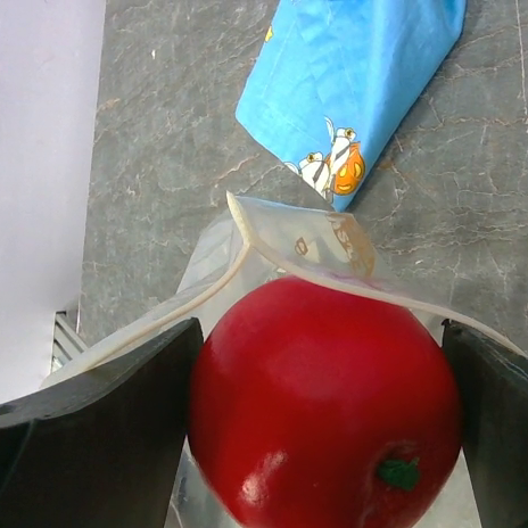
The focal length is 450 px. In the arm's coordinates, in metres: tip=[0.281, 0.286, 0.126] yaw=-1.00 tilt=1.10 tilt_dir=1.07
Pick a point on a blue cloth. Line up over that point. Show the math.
Blue cloth: pixel (343, 67)
Where the gripper would land: (321, 324)
Error right in the image ≈ -0.081 m, ignoring height (the point only appears right of the landing spot because of the viewpoint)
Error up in the image ≈ 0.150 m
Image right, in the arm's axes = (cos(yaw), sin(yaw)) = (cos(-1.00), sin(-1.00)) = (0.540, -0.841)
Image up, in the arm's axes = (-sin(yaw), cos(yaw)) = (0.841, 0.540)
Move = error right * image right + error up * image up = -0.081 * (0.540, -0.841) + 0.150 * (0.841, 0.540) = (0.082, 0.149) m
Target = tip + move = (0.281, 0.286) + (0.082, 0.149) = (0.363, 0.435) m
Distance to move = sqrt(0.082^2 + 0.149^2) = 0.170 m
Lined up to begin with (within 0.02 m)? 0.170 >= 0.02, so no
